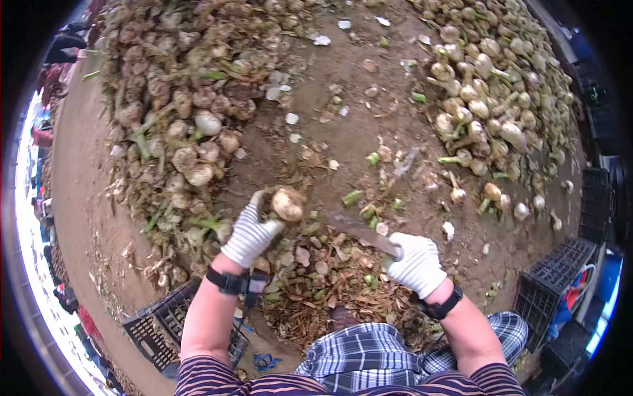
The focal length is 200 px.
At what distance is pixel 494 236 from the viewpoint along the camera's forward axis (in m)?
0.431

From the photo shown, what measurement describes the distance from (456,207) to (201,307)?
58.3cm

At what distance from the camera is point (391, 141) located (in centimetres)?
43.6

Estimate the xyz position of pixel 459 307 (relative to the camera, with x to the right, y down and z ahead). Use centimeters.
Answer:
(22.0, 16.2, 23.0)

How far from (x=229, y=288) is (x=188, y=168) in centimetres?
24.2

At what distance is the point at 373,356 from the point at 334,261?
29.6 cm

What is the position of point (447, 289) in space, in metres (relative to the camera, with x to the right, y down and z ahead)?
(0.201, 0.133, 0.250)

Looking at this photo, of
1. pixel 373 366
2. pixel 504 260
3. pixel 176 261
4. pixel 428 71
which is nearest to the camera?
pixel 373 366

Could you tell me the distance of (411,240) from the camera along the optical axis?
291mm

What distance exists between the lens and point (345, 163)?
0.452 metres

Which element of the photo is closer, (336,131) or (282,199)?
(282,199)

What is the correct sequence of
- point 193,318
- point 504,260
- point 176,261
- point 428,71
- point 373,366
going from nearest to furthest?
point 373,366, point 193,318, point 428,71, point 504,260, point 176,261

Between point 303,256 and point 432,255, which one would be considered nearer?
point 432,255

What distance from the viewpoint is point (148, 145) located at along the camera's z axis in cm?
31.5

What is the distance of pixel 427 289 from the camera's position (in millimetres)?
257

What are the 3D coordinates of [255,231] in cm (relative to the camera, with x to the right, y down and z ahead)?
(-9.8, 4.3, 30.6)

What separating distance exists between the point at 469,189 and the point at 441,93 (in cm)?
26.3

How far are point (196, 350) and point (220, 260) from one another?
157 millimetres

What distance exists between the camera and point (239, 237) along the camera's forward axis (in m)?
0.303

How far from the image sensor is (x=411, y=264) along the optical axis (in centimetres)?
27.6

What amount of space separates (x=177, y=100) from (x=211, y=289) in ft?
1.150

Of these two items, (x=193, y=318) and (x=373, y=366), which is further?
(x=193, y=318)

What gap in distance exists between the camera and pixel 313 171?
0.450 metres
